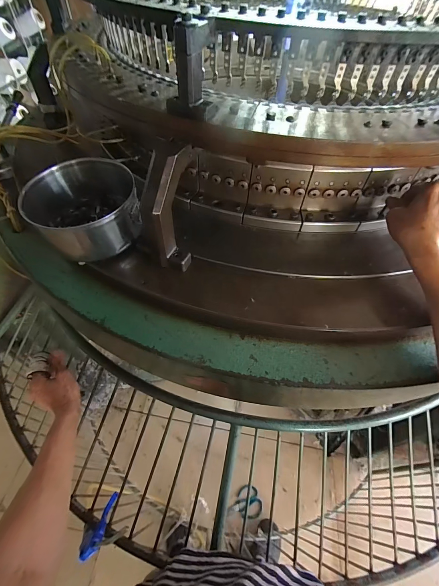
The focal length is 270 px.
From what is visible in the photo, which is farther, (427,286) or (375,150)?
(427,286)

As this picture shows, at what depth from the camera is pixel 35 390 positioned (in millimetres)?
516

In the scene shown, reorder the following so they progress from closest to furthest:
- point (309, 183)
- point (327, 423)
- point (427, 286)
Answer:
point (427, 286) < point (309, 183) < point (327, 423)

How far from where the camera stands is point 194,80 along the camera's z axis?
28.0 centimetres

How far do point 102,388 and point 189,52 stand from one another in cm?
158.7

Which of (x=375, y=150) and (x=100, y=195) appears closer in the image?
(x=375, y=150)

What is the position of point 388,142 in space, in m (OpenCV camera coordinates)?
(0.182, -0.163, 0.293)

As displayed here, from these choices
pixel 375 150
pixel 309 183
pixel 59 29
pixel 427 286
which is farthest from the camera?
pixel 59 29

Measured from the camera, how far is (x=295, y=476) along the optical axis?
139.1 centimetres

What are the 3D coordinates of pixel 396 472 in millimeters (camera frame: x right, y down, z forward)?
(735, 743, 1163)

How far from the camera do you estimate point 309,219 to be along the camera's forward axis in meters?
0.433

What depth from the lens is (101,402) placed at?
59.06 inches

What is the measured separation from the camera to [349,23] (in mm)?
275

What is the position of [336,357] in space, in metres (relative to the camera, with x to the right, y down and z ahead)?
(0.149, 0.081, 0.353)

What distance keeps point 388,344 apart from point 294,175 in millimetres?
268

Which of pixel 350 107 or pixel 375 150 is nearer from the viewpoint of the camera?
pixel 375 150

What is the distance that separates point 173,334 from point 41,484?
11.12 inches

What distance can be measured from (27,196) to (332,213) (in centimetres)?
44.5

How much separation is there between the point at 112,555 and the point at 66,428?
3.713 ft

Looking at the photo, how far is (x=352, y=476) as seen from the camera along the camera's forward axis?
4.449 feet

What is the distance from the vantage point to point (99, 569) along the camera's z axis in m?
1.147

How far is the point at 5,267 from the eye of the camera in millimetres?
635

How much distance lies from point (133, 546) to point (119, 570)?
975 mm
